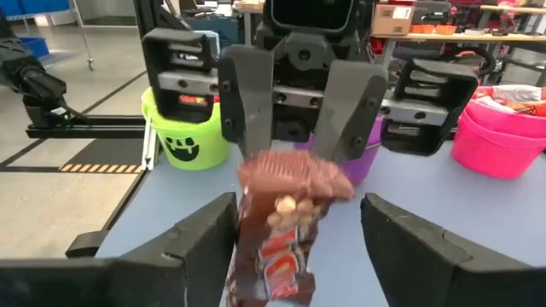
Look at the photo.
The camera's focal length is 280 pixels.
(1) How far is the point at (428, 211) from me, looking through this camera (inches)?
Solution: Roughly 15.1 in from the viewpoint.
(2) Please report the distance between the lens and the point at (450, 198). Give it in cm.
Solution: Approximately 40.8 cm.
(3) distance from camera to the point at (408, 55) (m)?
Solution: That's 3.176 m.
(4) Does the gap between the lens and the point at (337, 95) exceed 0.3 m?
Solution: No.
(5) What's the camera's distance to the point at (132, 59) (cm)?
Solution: The point at (132, 59) sits about 432.2 cm away.
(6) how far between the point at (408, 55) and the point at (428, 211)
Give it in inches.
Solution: It's about 131.1 in.
